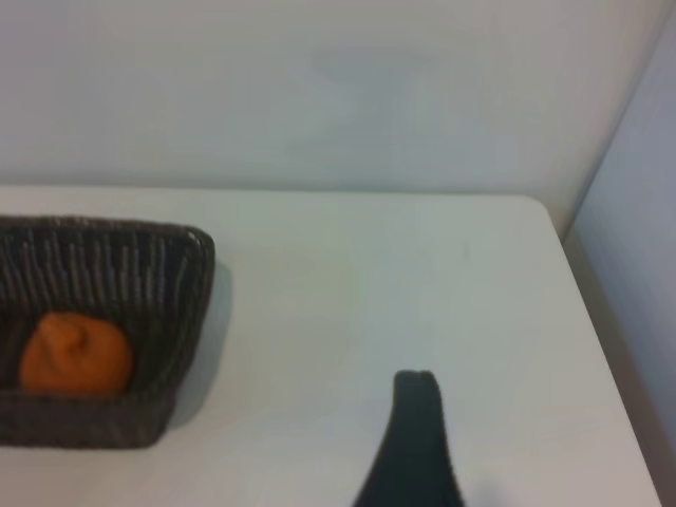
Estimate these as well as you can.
[INFO] depth at point (378, 317) (centimeters): 63.5
[INFO] closest to lens, point (550, 449) or point (454, 64): point (550, 449)
[INFO] sensor-to-point (314, 150) distance (centimeters): 72.5
[INFO] shallower of point (563, 63) and point (560, 393): point (560, 393)
